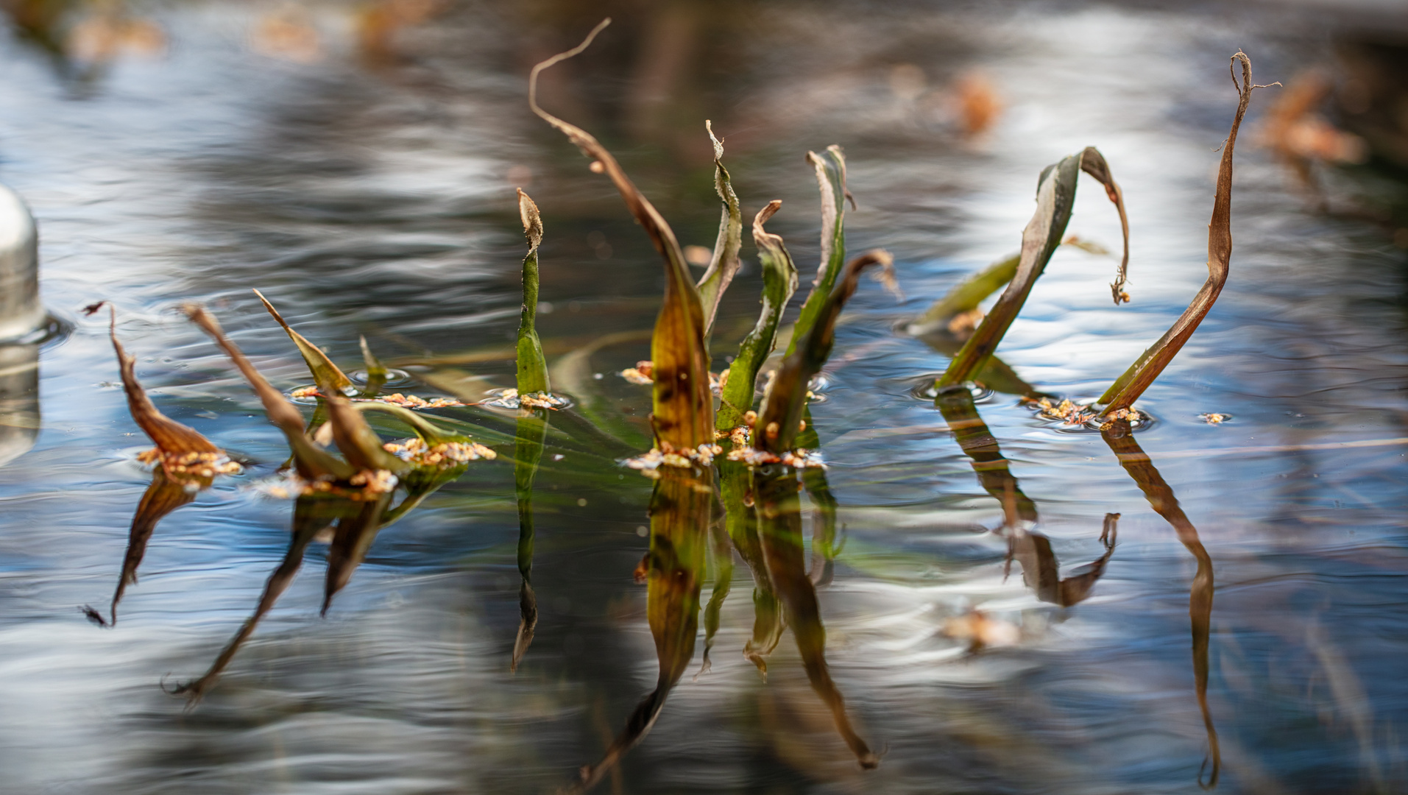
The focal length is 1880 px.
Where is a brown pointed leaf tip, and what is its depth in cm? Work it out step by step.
Pixel: (676, 305)
Endpoints: (570, 52), (706, 441)
Span in the image = sqrt((706 - 570)**2 + (441 - 52)**2) = 412 px
Physical span ~ 10.8 cm
Depth = focal length * physical span / span in the image = 1880 * 10.8 / 412 = 49.3 cm
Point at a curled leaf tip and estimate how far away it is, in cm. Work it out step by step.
Pixel: (166, 429)
Endpoints: (109, 305), (207, 480)
Span in the image = sqrt((207 - 109)**2 + (480 - 305)**2) = 201 px
Physical span ~ 5.4 cm
Depth = focal length * physical span / span in the image = 1880 * 5.4 / 201 = 50.5 cm
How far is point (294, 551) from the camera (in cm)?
46.7
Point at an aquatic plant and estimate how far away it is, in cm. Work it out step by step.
Pixel: (1217, 265)
Endpoints: (1127, 408), (1250, 59)
Span in the image = sqrt((1250 - 1127)**2 + (408 - 59)**2) = 370 px
Physical span ~ 10.2 cm
Depth = focal length * physical span / span in the image = 1880 * 10.2 / 370 = 51.8 cm
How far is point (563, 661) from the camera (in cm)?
43.1
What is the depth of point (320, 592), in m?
0.453
